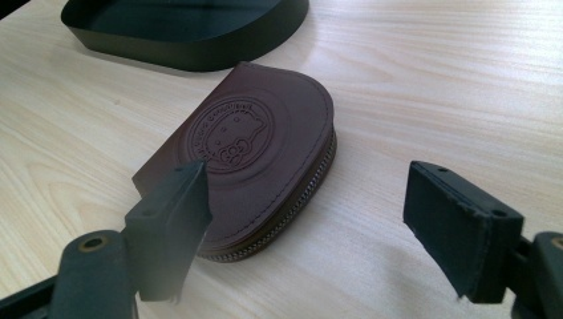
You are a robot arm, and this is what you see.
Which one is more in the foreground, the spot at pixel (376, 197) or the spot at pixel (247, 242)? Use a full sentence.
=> Checking the spot at pixel (376, 197) against the spot at pixel (247, 242), the one with less depth is the spot at pixel (247, 242).
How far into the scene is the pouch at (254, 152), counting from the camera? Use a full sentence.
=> The camera is separated from the pouch at (254, 152) by 14 centimetres.
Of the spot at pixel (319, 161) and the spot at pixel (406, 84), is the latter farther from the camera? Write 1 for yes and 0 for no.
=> 1
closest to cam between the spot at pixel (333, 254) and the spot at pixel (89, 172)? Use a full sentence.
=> Comparing how far the spot at pixel (333, 254) and the spot at pixel (89, 172) are from the camera, the nearer is the spot at pixel (333, 254).
